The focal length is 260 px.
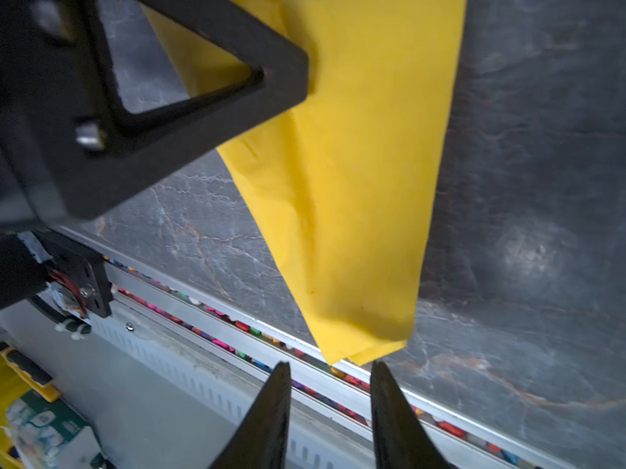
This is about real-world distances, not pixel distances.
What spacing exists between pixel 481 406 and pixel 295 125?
15.2 cm

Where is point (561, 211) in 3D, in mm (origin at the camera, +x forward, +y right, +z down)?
(84, 85, -7)

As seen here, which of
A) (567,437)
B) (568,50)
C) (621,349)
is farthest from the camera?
(567,437)

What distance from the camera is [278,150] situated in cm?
10.9

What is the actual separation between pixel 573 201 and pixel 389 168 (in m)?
0.06

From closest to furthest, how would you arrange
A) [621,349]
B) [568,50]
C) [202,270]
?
[568,50] → [621,349] → [202,270]

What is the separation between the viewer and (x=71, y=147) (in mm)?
65

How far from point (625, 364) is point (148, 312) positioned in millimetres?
314

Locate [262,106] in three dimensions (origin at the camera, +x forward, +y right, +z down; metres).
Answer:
(0.087, -0.016, -0.040)

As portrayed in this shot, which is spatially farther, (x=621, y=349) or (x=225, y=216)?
(x=225, y=216)

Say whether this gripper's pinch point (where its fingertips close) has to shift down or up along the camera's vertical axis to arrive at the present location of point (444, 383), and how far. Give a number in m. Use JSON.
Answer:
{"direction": "down", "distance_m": 0.024}

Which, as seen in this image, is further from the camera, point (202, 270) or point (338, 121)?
point (202, 270)

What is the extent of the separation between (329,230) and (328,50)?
0.208ft

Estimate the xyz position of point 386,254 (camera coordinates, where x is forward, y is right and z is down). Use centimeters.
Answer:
(10.4, 3.0, 0.7)

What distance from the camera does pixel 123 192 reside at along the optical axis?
75 mm

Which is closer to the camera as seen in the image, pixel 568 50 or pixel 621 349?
pixel 568 50

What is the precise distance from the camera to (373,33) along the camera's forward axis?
84mm

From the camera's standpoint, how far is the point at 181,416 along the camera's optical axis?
30.0 cm

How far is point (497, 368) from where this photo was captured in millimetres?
116

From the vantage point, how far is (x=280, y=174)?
112 mm

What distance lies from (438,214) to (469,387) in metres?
0.09

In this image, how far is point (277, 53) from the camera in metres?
0.08

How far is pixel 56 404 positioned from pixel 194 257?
1.785 feet

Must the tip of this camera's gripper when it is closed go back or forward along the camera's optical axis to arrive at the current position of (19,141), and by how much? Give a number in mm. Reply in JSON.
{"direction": "back", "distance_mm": 36}

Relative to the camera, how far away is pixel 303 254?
119mm

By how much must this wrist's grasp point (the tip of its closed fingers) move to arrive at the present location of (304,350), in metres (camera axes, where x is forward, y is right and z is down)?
(0.079, -0.010, 0.023)

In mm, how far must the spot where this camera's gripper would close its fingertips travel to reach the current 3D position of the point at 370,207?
61
